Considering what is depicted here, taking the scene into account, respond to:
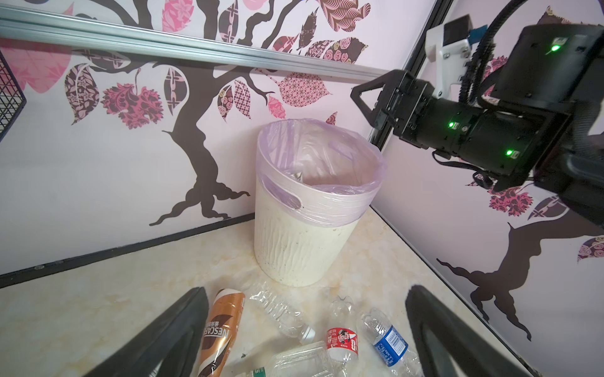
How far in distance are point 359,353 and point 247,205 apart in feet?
1.489

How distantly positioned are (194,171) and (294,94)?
0.308 m

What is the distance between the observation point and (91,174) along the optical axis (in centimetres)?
41.0

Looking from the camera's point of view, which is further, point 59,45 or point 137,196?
point 137,196

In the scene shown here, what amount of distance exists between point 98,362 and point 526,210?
914 mm

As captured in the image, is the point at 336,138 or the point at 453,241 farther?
the point at 453,241

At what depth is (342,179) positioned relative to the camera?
1.832 ft

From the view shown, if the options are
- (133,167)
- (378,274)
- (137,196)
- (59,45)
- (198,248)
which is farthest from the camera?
(378,274)

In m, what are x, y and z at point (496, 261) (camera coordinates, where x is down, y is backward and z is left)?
(0.186, -0.575, -0.532)

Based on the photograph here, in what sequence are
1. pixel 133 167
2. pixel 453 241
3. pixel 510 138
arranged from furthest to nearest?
1. pixel 453 241
2. pixel 133 167
3. pixel 510 138

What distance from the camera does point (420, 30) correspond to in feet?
1.974

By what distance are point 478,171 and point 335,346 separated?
361mm

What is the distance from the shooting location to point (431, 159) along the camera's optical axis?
66.6 centimetres

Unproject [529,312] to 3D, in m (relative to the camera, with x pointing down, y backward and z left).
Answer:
(0.296, -0.540, -0.580)

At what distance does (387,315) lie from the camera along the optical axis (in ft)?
1.715

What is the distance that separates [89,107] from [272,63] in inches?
12.58

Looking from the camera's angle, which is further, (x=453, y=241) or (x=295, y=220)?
(x=453, y=241)

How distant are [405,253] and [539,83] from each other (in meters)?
0.598

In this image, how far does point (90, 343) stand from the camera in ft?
1.232

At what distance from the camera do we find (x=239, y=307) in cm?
41.7

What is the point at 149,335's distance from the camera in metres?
0.067

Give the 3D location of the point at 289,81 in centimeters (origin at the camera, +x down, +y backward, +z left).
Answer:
(-24.5, -50.5, 3.0)

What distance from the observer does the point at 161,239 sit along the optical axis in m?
0.548
